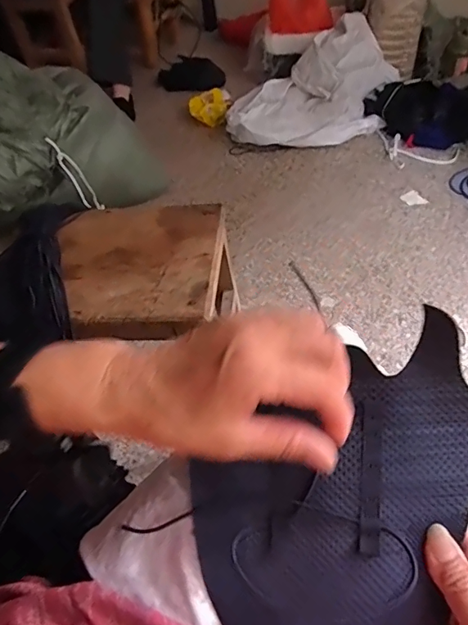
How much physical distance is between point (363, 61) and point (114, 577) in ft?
5.322

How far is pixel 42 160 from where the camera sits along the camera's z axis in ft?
3.504

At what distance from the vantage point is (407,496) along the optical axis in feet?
0.937

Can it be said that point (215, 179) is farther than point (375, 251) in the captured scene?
Yes

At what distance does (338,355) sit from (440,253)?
1022mm

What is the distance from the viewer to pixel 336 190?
1330 millimetres

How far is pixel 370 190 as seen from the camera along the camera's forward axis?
4.330 feet

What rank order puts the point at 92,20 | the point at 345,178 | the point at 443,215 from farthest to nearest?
the point at 92,20 → the point at 345,178 → the point at 443,215

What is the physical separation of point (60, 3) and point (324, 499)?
1.665m

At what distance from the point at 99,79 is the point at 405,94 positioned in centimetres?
101.1

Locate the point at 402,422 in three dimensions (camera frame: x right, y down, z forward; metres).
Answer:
(0.108, 0.070, 0.293)

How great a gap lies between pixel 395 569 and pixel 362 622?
3.7cm

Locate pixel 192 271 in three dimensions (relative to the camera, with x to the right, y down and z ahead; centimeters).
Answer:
(-5.4, -5.3, 60.6)

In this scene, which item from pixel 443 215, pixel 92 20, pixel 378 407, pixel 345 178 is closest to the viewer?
pixel 378 407

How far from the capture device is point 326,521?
0.287 metres

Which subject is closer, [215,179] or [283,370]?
[283,370]

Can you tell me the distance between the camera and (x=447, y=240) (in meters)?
1.173

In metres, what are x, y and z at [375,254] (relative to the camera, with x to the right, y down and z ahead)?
(0.359, -0.147, 1.167)

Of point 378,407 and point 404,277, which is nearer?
point 378,407

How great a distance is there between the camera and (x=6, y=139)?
0.994 metres

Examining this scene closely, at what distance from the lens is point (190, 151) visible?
1514 mm

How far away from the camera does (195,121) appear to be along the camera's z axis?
1.612 meters

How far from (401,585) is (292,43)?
5.869 feet
